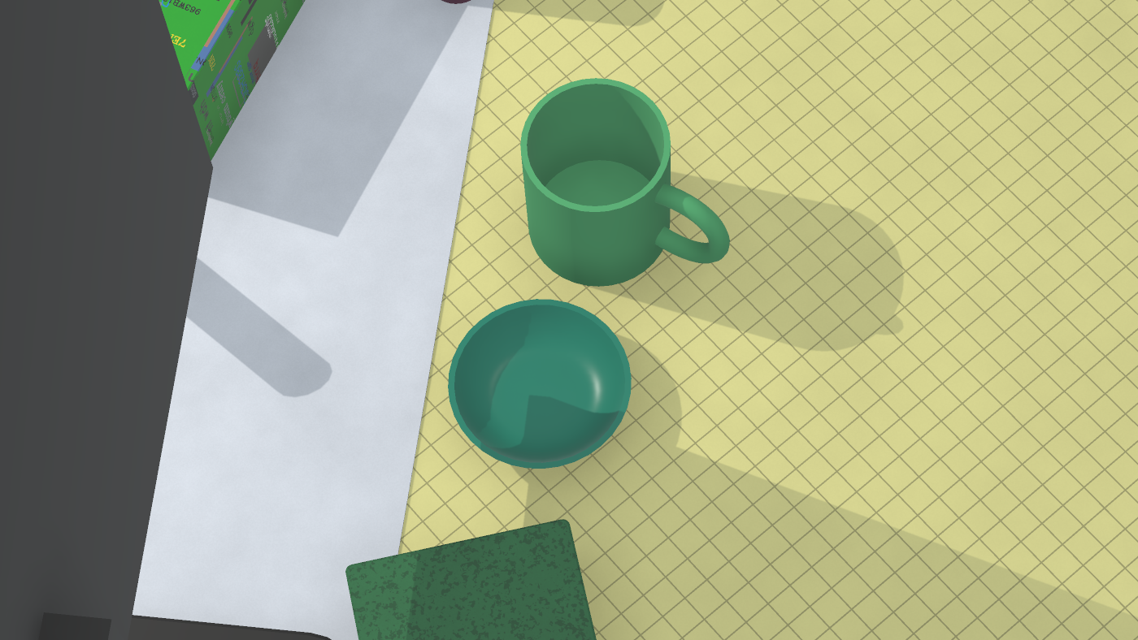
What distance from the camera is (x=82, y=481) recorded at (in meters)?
1.06

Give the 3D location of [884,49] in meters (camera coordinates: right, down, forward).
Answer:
(0.159, -0.136, 1.418)

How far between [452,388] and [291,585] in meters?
0.12

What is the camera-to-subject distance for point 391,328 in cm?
136.4

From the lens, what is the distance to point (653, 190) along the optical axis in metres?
1.30

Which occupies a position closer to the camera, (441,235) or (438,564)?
(438,564)

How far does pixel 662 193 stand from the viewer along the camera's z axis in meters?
1.31

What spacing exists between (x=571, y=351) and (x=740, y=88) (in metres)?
0.17

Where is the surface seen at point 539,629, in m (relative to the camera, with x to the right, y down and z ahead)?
(-0.013, 0.139, 1.264)

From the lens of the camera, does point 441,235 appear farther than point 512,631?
Yes

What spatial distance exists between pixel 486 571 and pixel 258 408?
152mm

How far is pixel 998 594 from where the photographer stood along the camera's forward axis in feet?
4.27

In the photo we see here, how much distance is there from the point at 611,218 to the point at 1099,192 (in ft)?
0.83

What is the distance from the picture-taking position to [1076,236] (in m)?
1.37

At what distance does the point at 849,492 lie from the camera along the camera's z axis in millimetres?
1325

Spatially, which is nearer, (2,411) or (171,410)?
(2,411)

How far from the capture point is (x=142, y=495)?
1.17 m

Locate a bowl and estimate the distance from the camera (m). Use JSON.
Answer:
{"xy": [539, 383], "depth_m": 1.347}
